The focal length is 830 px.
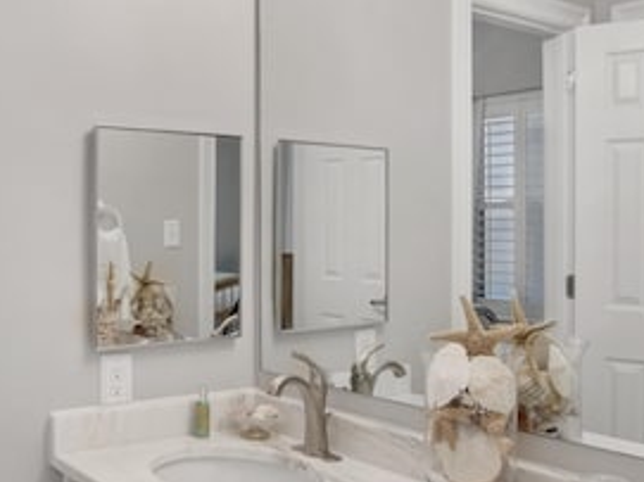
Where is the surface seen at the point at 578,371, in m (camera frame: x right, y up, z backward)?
(0.45, -0.23, -1.53)

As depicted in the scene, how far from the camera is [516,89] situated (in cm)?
163

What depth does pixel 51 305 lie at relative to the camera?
183 centimetres

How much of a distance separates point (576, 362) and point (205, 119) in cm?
107

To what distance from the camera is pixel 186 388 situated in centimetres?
208

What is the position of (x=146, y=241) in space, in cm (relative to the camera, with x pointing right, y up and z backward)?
(-43, 0, -198)

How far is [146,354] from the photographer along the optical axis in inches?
78.8

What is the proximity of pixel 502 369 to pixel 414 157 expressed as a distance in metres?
0.57

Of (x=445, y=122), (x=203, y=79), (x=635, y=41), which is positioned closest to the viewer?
(x=635, y=41)

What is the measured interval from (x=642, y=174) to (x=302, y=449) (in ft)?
3.15

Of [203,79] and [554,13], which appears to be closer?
[554,13]

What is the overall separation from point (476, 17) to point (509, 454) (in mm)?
840

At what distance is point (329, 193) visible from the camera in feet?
6.76

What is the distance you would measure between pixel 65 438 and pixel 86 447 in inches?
2.4

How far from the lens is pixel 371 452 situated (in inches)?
73.0

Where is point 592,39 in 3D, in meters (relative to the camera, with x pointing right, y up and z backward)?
(0.46, 0.35, -1.50)

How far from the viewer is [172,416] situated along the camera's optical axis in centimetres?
201

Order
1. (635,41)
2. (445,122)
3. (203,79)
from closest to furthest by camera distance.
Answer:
(635,41) < (445,122) < (203,79)

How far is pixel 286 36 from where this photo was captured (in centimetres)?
212

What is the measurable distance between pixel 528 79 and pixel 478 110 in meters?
0.12

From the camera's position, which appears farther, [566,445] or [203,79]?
[203,79]

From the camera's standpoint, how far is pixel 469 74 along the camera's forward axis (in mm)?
1716

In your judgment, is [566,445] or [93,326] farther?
[93,326]
